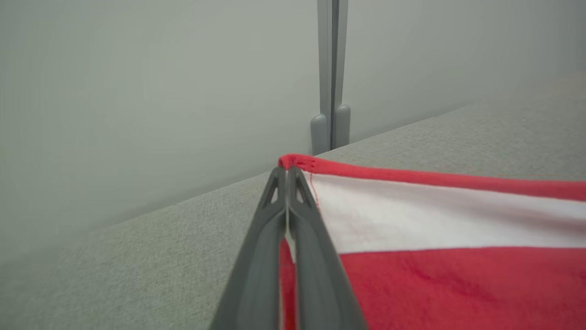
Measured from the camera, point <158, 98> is 40.5 cm away.
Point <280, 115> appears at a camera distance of 49.5 cm.
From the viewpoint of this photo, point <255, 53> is 41.0 cm away.
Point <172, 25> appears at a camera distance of 34.6 cm.
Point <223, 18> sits 36.2 cm from the camera.
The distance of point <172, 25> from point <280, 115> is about 24.6 cm.
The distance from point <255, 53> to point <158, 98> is 19.3 cm.
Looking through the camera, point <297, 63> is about 44.4 cm away.
